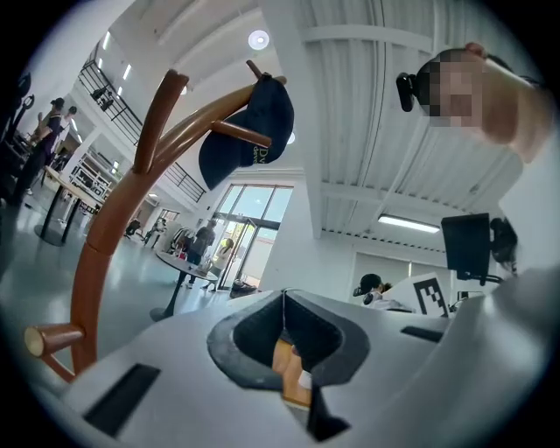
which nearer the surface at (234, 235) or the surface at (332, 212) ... The surface at (332, 212).
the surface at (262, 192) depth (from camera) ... 486 cm.
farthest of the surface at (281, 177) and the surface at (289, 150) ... The surface at (281, 177).
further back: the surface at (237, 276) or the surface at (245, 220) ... The surface at (245, 220).
